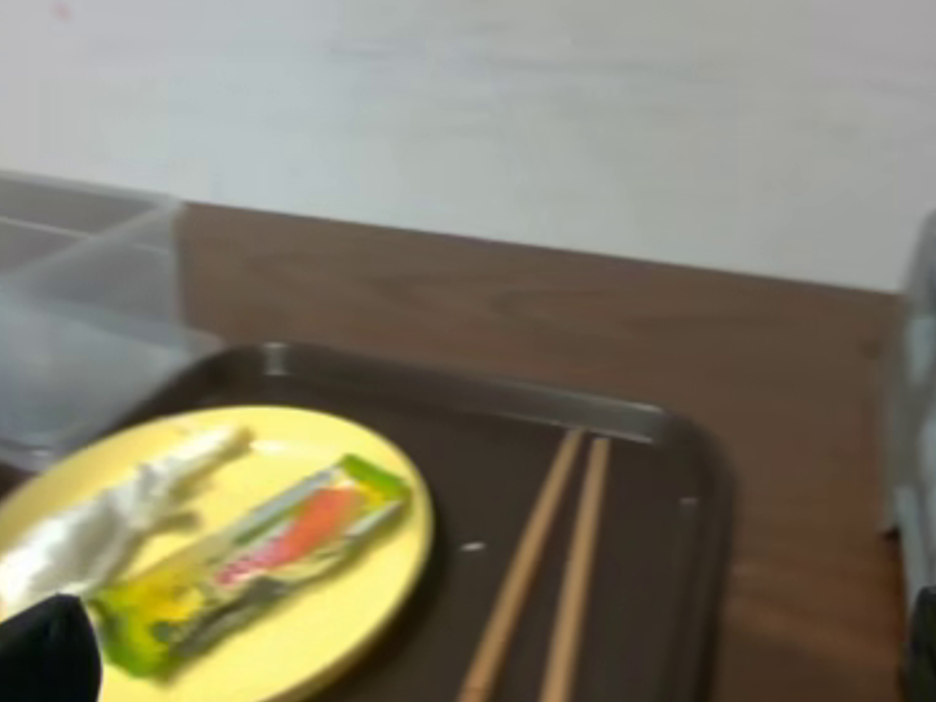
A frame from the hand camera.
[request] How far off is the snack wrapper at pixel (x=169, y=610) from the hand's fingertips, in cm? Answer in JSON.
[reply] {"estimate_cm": 25.1}
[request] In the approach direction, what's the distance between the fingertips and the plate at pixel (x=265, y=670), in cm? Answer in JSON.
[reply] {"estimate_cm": 14.9}
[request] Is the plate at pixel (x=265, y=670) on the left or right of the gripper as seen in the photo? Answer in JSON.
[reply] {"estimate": "left"}
